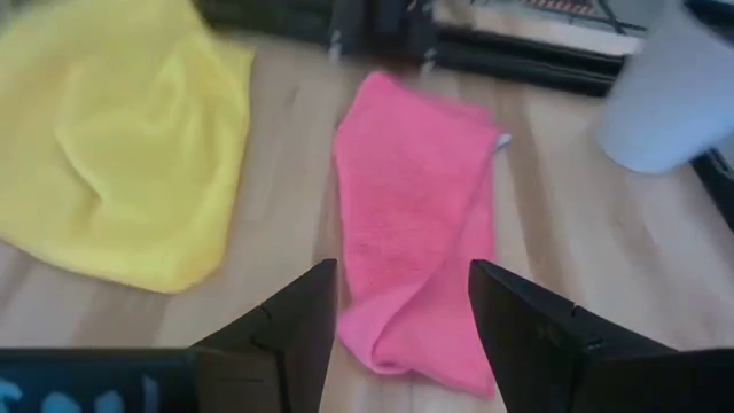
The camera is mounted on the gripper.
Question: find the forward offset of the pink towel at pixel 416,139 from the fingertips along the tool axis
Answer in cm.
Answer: approximately 25.6 cm

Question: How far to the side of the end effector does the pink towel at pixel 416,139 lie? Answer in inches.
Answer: right by 1.3 in

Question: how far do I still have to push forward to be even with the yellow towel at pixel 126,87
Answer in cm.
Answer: approximately 24.4 cm

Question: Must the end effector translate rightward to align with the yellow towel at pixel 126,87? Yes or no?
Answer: no

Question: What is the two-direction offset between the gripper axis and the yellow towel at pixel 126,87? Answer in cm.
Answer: left by 22.2 cm, up by 4.2 cm

